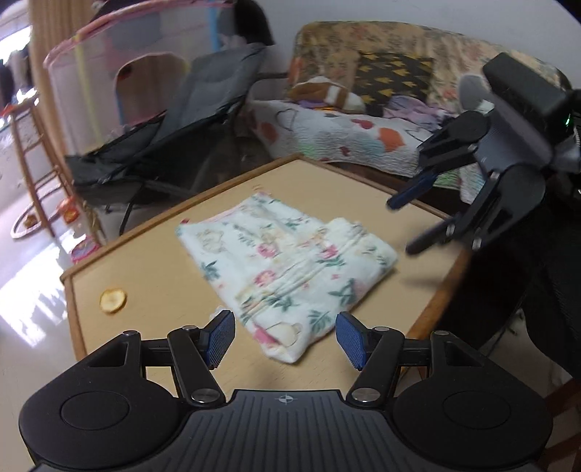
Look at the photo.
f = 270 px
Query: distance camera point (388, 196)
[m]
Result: 0.406 meters
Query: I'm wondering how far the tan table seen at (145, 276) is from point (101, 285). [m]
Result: 0.071 meters
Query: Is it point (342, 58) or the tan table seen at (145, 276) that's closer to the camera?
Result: the tan table seen at (145, 276)
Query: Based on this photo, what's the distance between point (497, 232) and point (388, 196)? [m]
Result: 0.254 meters
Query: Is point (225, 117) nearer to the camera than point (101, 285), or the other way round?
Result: point (101, 285)
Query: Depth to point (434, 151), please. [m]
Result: 0.224 meters
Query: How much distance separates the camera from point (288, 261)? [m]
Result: 0.272 meters
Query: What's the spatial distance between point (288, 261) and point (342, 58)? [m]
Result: 1.422 meters
